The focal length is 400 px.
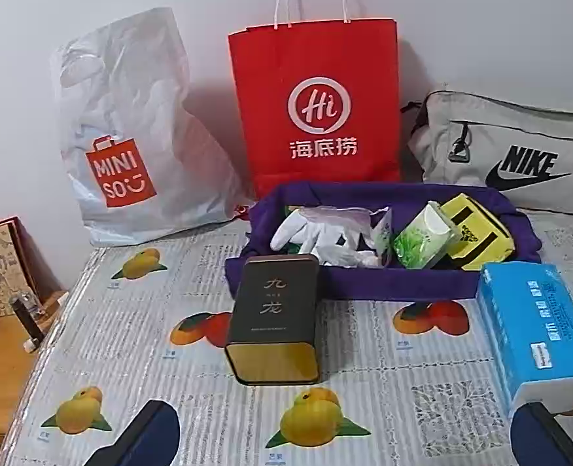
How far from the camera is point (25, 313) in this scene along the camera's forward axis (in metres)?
0.665

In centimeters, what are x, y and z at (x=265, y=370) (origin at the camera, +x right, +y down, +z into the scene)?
(-2.0, 12.3, 34.6)

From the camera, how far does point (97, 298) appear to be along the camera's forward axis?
499 millimetres

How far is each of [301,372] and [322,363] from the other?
0.035 meters

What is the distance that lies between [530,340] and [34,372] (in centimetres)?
53.6

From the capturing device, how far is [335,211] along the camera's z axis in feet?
1.716

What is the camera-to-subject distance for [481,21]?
0.573 m

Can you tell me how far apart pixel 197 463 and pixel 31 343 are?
590mm

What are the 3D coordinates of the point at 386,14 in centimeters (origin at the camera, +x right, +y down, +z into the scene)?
(14.9, -36.7, 58.0)

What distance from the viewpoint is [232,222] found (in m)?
0.608

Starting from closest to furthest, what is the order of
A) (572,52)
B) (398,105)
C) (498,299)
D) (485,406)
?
(485,406)
(498,299)
(398,105)
(572,52)

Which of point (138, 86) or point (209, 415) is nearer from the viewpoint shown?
point (209, 415)

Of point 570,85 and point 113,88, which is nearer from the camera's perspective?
point 113,88

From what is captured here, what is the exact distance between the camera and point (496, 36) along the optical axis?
1.916 feet

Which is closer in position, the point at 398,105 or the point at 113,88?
the point at 113,88

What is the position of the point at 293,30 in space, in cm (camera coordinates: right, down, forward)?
(0.1, -27.0, 48.7)

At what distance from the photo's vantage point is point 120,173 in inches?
19.68

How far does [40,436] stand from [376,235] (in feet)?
1.403

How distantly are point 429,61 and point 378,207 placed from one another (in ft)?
0.934

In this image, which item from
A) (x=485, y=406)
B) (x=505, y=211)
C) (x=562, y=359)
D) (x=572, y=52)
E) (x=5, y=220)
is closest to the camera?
(x=562, y=359)

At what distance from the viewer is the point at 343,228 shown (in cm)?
47.6

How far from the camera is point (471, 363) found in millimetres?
341

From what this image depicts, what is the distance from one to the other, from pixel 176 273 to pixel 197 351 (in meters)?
0.145
